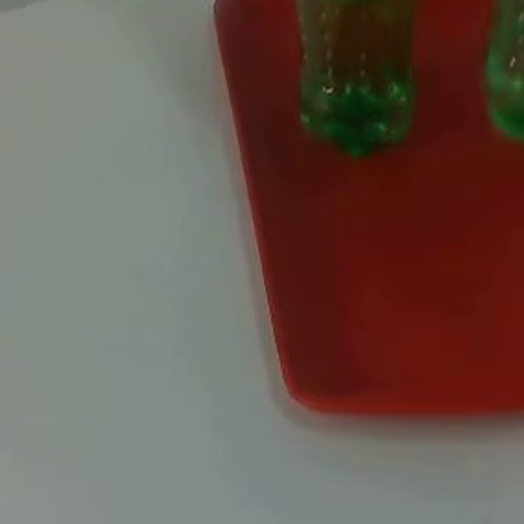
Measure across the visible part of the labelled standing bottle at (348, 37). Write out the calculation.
True size ≈ 5.6 cm
Opposite edges: (301, 37), (412, 37)
Apparent size = 412 − 301 = 111 px
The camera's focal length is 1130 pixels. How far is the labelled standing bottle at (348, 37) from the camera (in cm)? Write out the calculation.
Depth = focal length × true size ÷ apparent size = 1130 × 5.6 ÷ 111 = 57.0 cm
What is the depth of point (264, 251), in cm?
55.0
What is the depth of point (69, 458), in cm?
49.7
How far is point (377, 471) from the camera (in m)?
0.48
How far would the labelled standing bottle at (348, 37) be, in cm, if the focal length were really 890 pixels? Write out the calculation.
Depth = focal length × true size ÷ apparent size = 890 × 5.6 ÷ 111 = 44.9 cm
